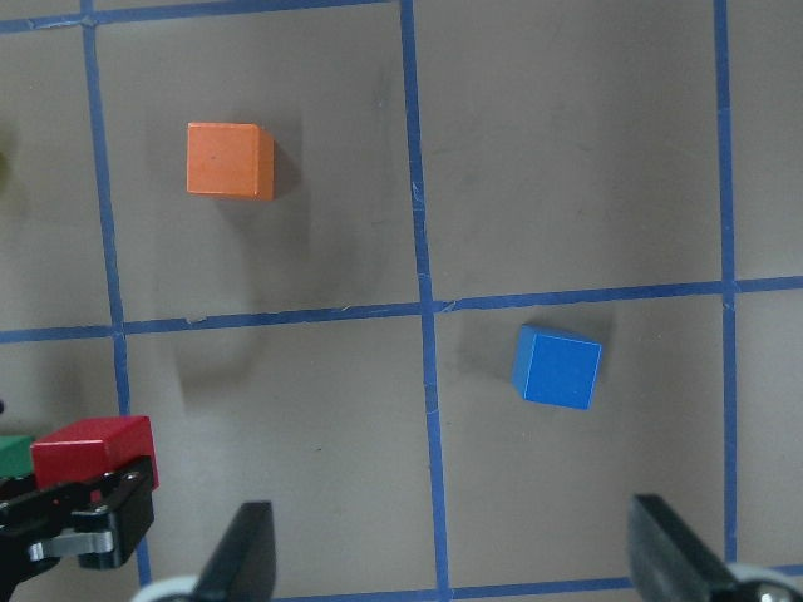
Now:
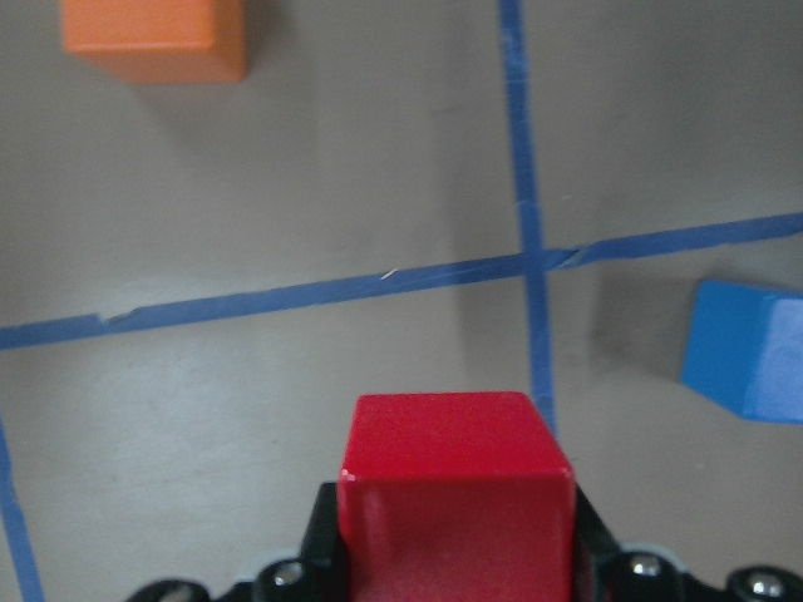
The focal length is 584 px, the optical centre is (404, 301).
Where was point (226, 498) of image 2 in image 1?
[246, 428]
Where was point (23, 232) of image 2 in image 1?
[151, 272]
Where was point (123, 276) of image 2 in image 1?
[202, 299]
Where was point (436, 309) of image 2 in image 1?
[370, 329]
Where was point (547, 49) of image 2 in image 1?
[438, 192]
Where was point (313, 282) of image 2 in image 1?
[303, 310]
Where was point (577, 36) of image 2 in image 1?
[455, 187]
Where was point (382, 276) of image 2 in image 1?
[341, 309]
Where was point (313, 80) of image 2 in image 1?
[310, 202]
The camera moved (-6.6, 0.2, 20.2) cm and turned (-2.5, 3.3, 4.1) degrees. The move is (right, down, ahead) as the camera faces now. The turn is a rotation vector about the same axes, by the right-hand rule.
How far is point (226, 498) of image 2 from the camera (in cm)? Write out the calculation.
Same point in image 1: (246, 428)
Lens distortion: small
With the camera's turn undone = (246, 428) rotated by (2.5, -3.3, -4.1) degrees = (220, 416)
Shift in y = 416 - 498 = -82 px
Pixels from centre = 416 - 301 = 115 px
Depth = (focal length * move down - pixels from centre * move ahead) / shift = (584 * 0.2 - 115 * 20.2) / (-82) = (116.8 - 2323) / (-82) = -2206.2 / (-82) = 26.9 cm
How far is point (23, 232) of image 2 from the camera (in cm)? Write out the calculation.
Same point in image 1: (151, 272)
Lens distortion: small
With the camera's turn undone = (151, 272) rotated by (2.5, -3.3, -4.1) degrees = (107, 265)
Shift in x = 107 - 23 = 84 px
Pixels from centre = 107 - 404 = -297 px
Depth = (focal length * move right - pixels from centre * move ahead) / shift = (584 * (-6.6) - (-297) * 20.2) / 84 = (-3854.4 - (-5999.4)) / 84 = 2145 / 84 = 25.5 cm
